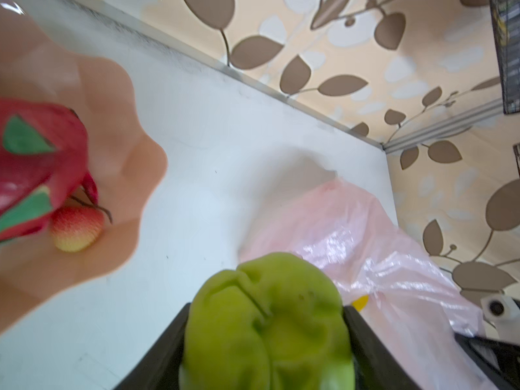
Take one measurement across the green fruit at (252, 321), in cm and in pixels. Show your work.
Physical span ≈ 5.3 cm
Edges: (188, 321), (343, 321)
Span in pixels = 343 - 188 = 155 px
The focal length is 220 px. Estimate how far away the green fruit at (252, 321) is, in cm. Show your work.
Depth = focal length · physical span / span in pixels = 220 · 5.3 / 155 = 7.5 cm
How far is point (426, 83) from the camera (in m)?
0.526
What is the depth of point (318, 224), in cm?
31.0
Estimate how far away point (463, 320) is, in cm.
29.9
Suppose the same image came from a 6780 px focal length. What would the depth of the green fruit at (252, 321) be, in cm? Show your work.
Depth = focal length · physical span / span in pixels = 6780 · 5.3 / 155 = 231.8 cm
